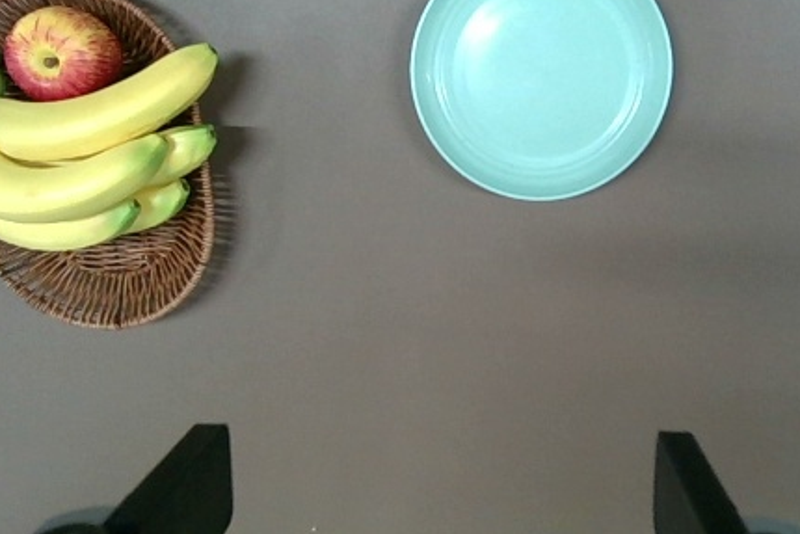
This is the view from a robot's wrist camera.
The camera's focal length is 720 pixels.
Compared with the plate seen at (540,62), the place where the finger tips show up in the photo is lower.
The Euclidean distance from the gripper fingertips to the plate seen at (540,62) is 0.438 m.
